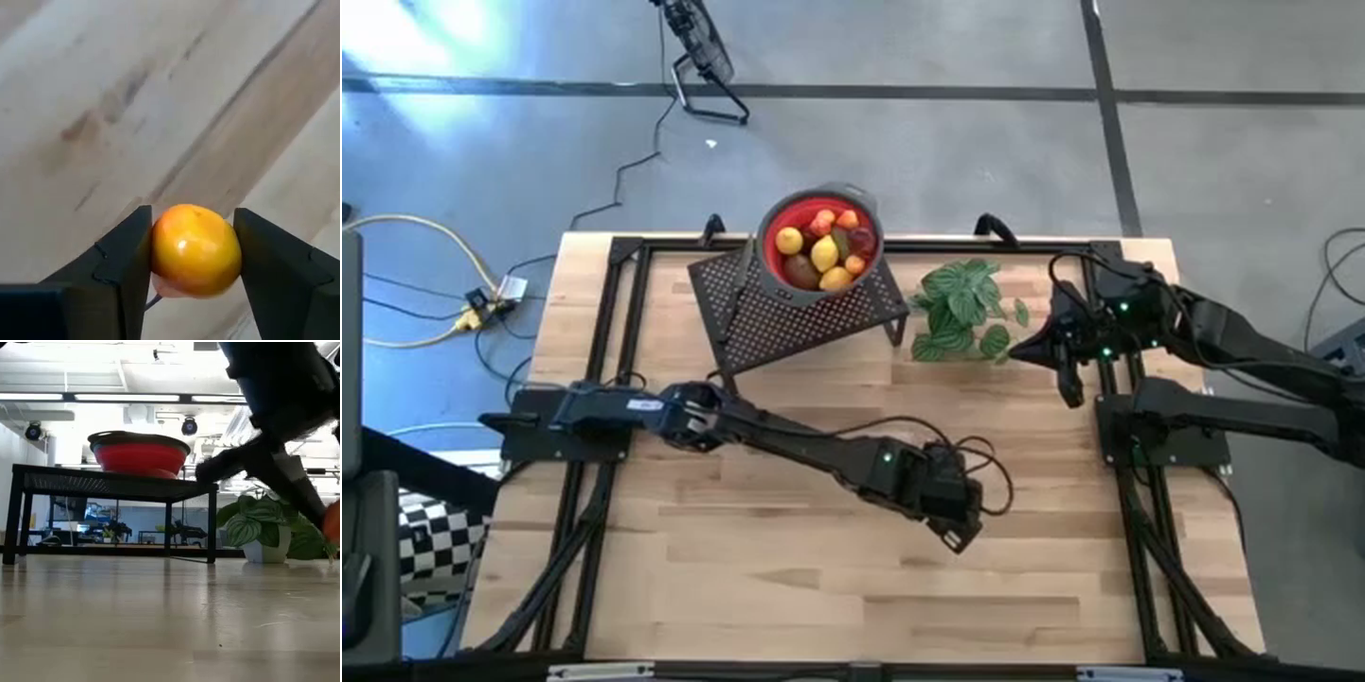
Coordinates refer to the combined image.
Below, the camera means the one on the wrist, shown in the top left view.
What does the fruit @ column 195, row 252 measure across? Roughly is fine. 3 centimetres
